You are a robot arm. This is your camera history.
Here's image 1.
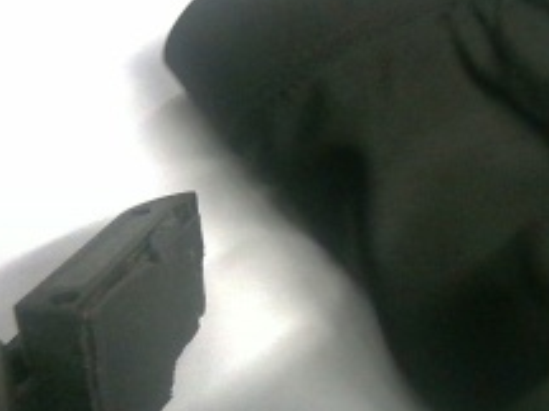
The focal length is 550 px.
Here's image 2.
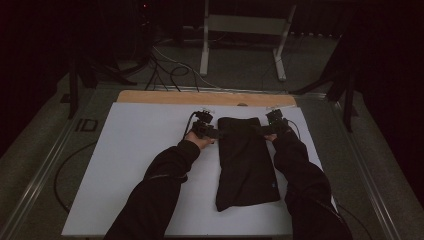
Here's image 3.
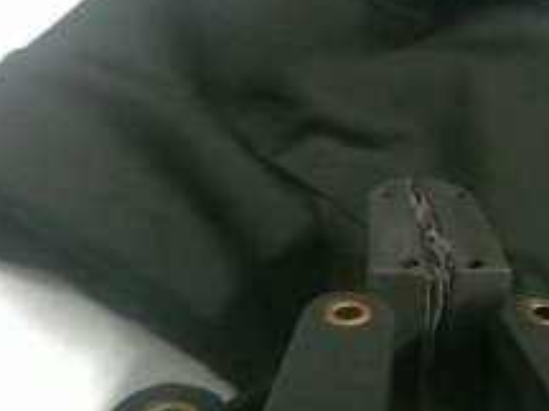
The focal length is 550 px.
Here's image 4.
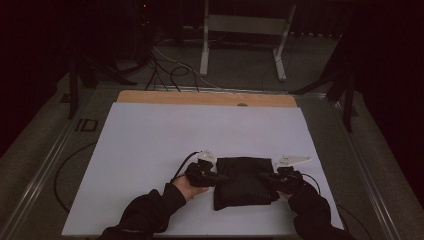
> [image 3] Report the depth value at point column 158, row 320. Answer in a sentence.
I'd say 0.111 metres.
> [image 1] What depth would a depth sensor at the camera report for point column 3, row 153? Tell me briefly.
0.117 metres or so.
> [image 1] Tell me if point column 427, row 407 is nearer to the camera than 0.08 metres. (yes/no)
No
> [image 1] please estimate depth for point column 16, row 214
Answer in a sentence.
That's 0.113 metres.
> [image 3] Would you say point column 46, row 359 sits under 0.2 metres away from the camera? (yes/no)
Yes
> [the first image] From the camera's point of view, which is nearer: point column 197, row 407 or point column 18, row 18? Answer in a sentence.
Point column 197, row 407 is closer.
